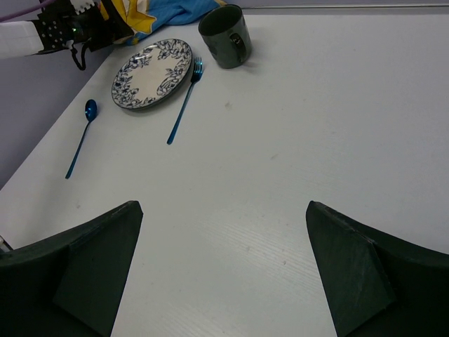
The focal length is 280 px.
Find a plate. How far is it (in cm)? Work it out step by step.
Location: (150, 76)
Edges: (120, 106), (184, 42)
Apparent size = sqrt((184 - 120)^2 + (106 - 42)^2) = 91 px
Actual size: about 21.2 cm
Distance from the camera = focal length * actual size / apparent size = 280 * 21.2 / 91 = 65.2 cm
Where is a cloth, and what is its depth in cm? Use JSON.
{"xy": [144, 15], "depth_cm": 75.4}
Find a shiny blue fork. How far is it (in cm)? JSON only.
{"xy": [197, 74], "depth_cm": 60.1}
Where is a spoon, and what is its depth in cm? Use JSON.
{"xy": [91, 111], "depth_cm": 65.8}
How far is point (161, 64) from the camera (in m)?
0.66
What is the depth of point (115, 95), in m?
0.65
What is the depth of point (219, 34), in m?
0.50
